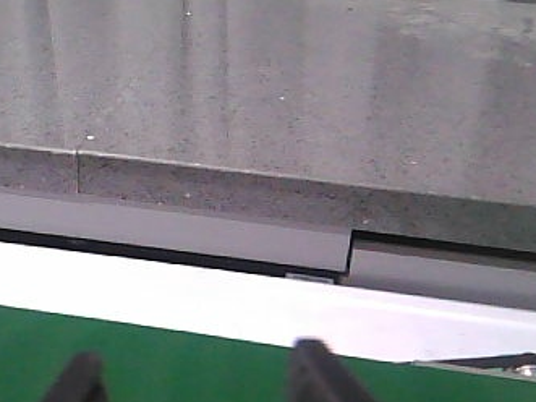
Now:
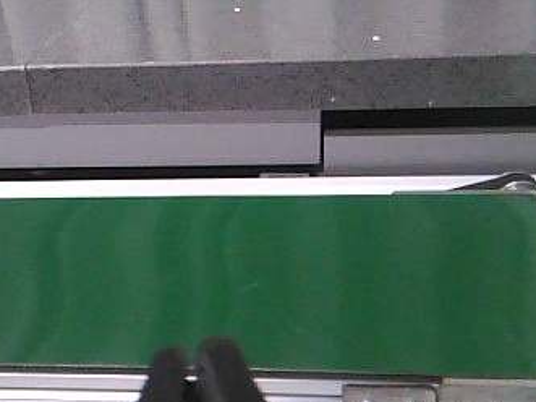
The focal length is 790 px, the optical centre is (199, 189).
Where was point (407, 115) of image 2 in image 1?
[434, 241]
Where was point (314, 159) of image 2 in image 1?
[340, 267]
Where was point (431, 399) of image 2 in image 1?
out of view
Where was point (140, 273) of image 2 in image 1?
out of view
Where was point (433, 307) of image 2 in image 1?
out of view
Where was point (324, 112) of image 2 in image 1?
[356, 231]
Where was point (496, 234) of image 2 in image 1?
out of view
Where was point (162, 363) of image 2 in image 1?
on the gripper
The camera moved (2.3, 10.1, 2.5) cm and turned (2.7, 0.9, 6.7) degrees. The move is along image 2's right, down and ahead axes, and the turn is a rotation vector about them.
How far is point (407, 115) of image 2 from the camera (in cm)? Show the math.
Same point in image 1: (434, 241)
Lens distortion: small
With the camera's turn undone = (434, 241) rotated by (-2.7, -0.9, -6.7) degrees = (428, 251)
Shift in y = 251 - 115 = 136 px
Pixels from centre = 251 - 189 = 62 px
Depth = (focal length × move down - pixels from centre × move ahead) / shift = (790 × 10.1 - 62 × 2.5) / 136 = (7979 - 155) / 136 = 7824 / 136 = 57.5 cm
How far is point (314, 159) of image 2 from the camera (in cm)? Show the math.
Same point in image 1: (340, 267)
Lens distortion: small
With the camera's turn undone = (340, 267) rotated by (-2.7, -0.9, -6.7) degrees = (338, 288)
Shift in y = 288 - 159 = 129 px
Pixels from centre = 288 - 189 = 99 px
Depth = (focal length × move down - pixels from centre × move ahead) / shift = (790 × 10.1 - 99 × 2.5) / 129 = (7979 - 247.5) / 129 = 7731.5 / 129 = 59.9 cm
